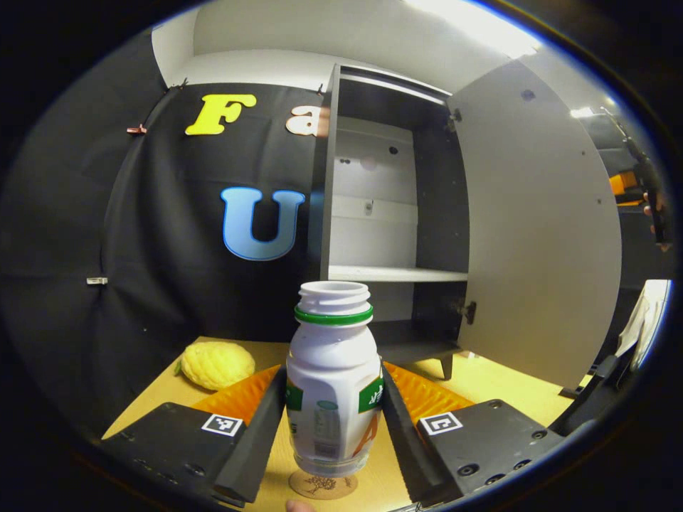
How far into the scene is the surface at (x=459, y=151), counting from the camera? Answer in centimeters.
52.2 cm
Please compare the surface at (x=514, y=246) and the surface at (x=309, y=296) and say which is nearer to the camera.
the surface at (x=309, y=296)
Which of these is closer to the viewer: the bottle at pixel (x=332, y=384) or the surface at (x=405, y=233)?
the bottle at pixel (x=332, y=384)
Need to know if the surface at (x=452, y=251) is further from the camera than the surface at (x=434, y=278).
yes
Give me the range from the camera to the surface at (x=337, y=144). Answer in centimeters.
72.1 cm
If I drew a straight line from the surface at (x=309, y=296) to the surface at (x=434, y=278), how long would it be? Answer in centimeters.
41.3 cm
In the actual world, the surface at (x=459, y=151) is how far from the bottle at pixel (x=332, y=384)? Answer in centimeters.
68.7 cm
